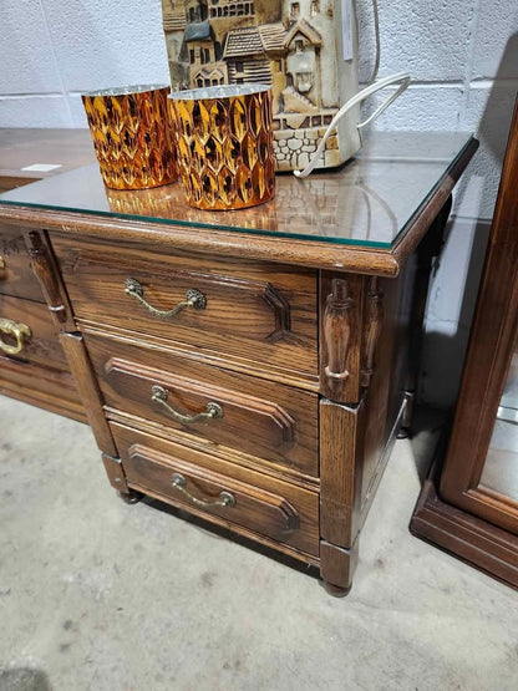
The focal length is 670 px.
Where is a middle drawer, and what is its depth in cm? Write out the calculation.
Pixel: (209, 401)
Edges: (90, 356), (316, 441)
Size in pixels = √((316 - 90)² + (441 - 356)²) = 241 px
Physical size ≈ 38.3 cm
Depth = focal length · physical size / size in pixels = 670 · 38.3 / 241 = 106.5 cm
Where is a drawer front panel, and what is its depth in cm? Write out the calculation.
Pixel: (219, 311)
Edges: (62, 269), (316, 331)
Size in pixels = √((316 - 62)² + (331 - 269)²) = 261 px
Physical size ≈ 37.0 cm
Depth = focal length · physical size / size in pixels = 670 · 37.0 / 261 = 95.0 cm
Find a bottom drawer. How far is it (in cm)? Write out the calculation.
Pixel: (221, 489)
Edges: (116, 442), (318, 529)
Size in pixels = √((318 - 116)² + (529 - 442)²) = 220 px
Physical size ≈ 38.7 cm
Depth = focal length · physical size / size in pixels = 670 · 38.7 / 220 = 117.9 cm
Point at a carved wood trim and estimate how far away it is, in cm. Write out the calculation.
Pixel: (340, 336)
Edges: (340, 401), (341, 275)
Size in pixels = √((341 - 340)² + (401 - 275)²) = 126 px
Physical size ≈ 16.1 cm
Depth = focal length · physical size / size in pixels = 670 · 16.1 / 126 = 85.6 cm
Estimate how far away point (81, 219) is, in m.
0.921
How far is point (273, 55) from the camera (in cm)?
94.8
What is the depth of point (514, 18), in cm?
108.7
